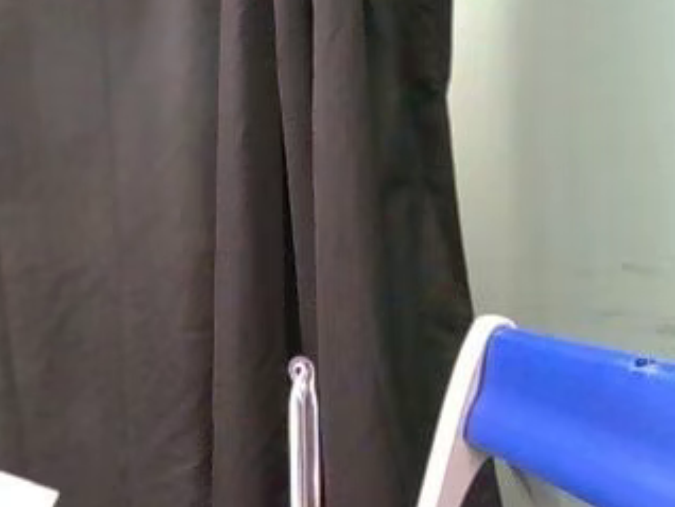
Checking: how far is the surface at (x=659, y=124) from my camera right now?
about 0.941 metres

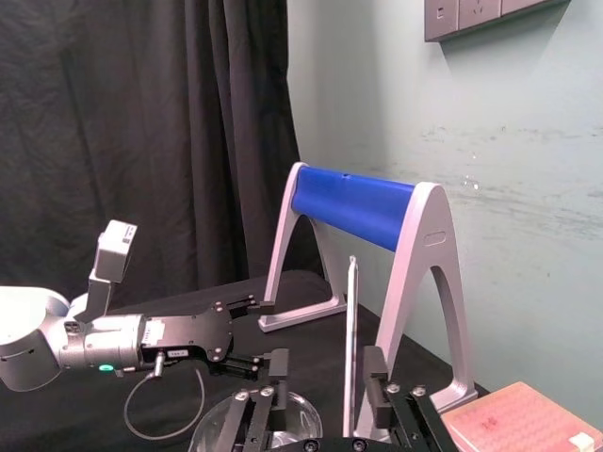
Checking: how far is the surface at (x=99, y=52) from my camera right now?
about 1.089 metres

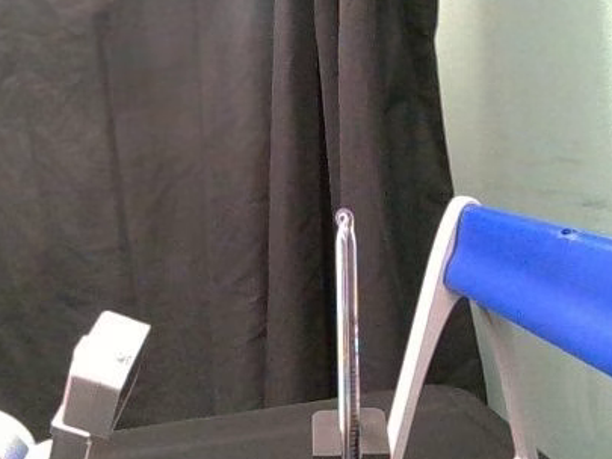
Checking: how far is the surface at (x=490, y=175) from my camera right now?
about 1.177 metres

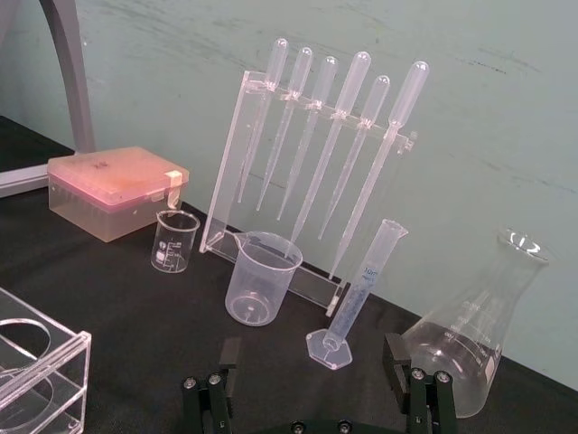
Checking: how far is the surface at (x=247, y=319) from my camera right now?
about 0.310 metres

